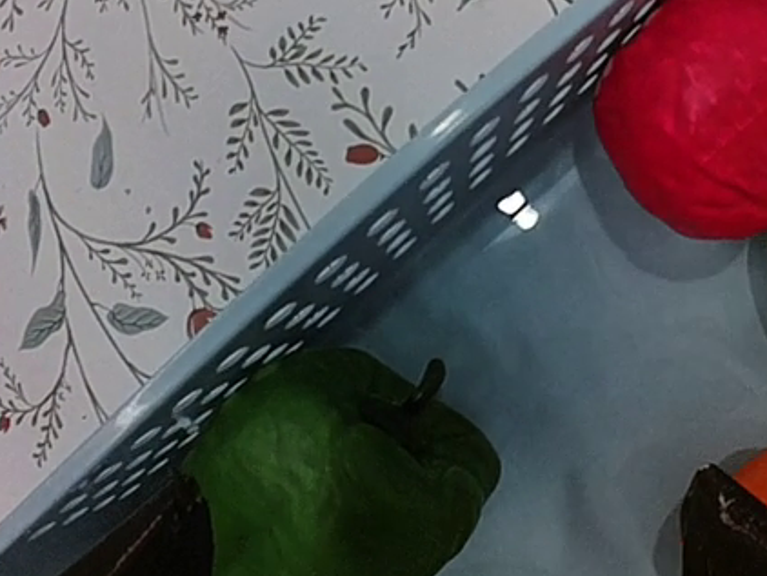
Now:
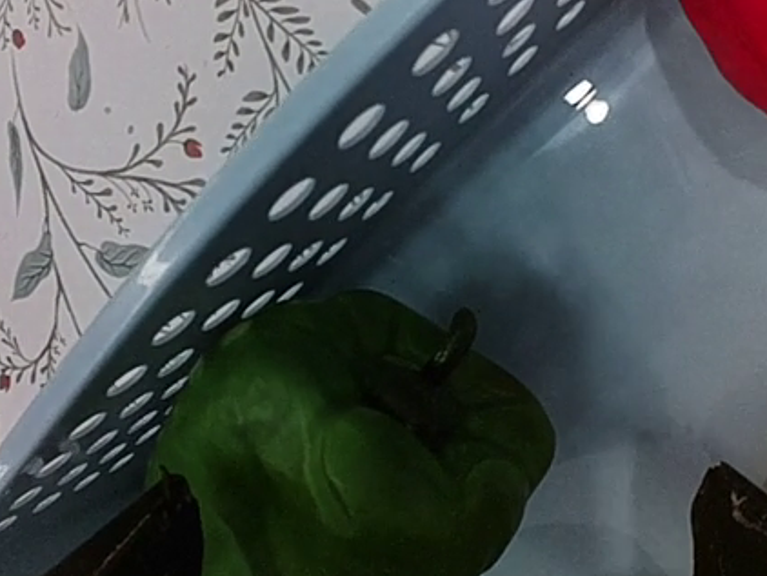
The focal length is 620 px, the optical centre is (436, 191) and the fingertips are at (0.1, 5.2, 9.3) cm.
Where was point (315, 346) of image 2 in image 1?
[327, 380]
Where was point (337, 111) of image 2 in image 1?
[370, 216]
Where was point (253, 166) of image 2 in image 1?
[314, 249]
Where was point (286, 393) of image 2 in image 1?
[312, 411]
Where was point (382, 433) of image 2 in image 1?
[380, 441]
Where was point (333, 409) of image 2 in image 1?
[345, 424]
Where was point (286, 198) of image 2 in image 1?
[327, 269]
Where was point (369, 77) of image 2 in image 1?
[395, 192]
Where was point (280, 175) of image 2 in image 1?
[330, 254]
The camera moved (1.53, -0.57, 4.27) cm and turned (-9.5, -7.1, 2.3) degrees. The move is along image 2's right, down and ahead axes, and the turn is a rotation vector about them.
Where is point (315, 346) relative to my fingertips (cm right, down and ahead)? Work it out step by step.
In image 1: (327, 380)
Lens distortion: small
Corrected for the turn = (327, 380) rotated by (9.5, 7.1, -2.3) degrees = (413, 273)
Parallax in x = 413 - 315 = 98 px
Pixels from centre = 413 - 436 = -23 px
Depth = (focal length * move right - pixels from centre * move ahead) / parallax = (620 * 1.53 - (-23) * 4.27) / 98 = (948.6 - (-98.21)) / 98 = 1046.81 / 98 = 10.7 cm
Right of the camera ~ -2.2 cm
Down from the camera ~ 2.8 cm
From the fingertips = (right, down, depth) - fingertips = (-2.2, 2.8, 10.7) - (0.1, 5.2, 9.3) = (-2.3, -2.4, 1.4) cm
If I closed now, would that point be between the fingertips? no
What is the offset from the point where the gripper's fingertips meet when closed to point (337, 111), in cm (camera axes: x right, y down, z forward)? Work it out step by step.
In image 1: (370, 216)
Lens distortion: small
Corrected for the turn = (370, 216) rotated by (9.5, 7.1, -2.3) degrees = (446, 114)
Parallax in x = 446 - 337 = 109 px
Pixels from centre = 446 - 436 = 10 px
Depth = (focal length * move right - pixels from centre * move ahead) / parallax = (620 * 1.53 - 10 * 4.27) / 109 = (948.6 - 42.7) / 109 = 905.9 / 109 = 8.3 cm
Right of the camera = (x - centre x) * depth / focal length = (337 - 436) * 8.3 / 620 = -1.3 cm
Down from the camera = (y - centre y) * depth / focal length = (111 - 191) * 8.3 / 620 = -1.1 cm
From the fingertips = (right, down, depth) - fingertips = (-1.3, -1.1, 8.3) - (0.1, 5.2, 9.3) = (-1.4, -6.3, -1.0) cm
If I closed now, would that point be between the fingertips? no
